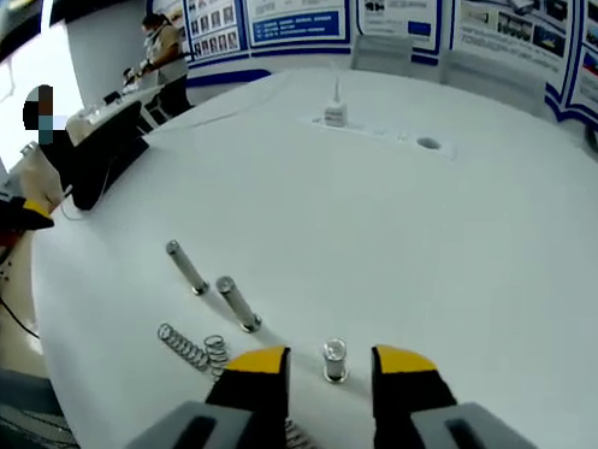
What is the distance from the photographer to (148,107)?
1730 mm

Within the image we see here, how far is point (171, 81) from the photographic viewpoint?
5.830ft

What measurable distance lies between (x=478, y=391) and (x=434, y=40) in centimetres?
208.6

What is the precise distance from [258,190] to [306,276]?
0.466ft

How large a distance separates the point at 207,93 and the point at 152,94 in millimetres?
1761

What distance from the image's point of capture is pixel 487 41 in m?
1.05

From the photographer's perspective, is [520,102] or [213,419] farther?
[520,102]

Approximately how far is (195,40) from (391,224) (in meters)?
3.76

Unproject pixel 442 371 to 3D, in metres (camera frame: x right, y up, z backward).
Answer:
(0.096, -0.103, -0.133)

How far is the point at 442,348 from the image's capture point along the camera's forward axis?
0.15 meters

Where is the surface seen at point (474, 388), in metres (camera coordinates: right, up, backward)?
(0.118, -0.116, -0.117)

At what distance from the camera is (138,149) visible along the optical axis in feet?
1.59

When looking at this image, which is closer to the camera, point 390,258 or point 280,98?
point 390,258

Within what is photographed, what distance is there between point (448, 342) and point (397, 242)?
105 millimetres

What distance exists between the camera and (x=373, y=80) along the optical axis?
72.0cm

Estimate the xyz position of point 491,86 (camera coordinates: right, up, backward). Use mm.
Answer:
(662, 509, -605)

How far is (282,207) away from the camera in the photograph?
0.28 m

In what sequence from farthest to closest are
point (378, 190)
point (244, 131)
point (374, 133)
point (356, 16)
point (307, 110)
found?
1. point (356, 16)
2. point (307, 110)
3. point (244, 131)
4. point (374, 133)
5. point (378, 190)

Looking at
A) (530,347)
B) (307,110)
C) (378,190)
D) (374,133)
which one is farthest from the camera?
(307,110)

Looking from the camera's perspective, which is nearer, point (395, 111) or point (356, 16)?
point (395, 111)

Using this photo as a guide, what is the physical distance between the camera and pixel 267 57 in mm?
2243

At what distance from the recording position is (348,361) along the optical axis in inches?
6.07
